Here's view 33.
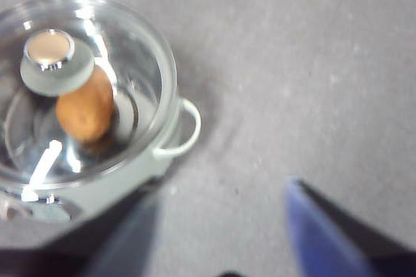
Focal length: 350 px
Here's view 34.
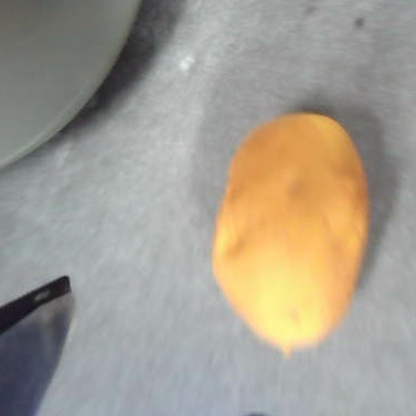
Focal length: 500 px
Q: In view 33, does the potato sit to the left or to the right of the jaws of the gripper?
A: Left
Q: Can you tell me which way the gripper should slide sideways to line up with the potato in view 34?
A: Right
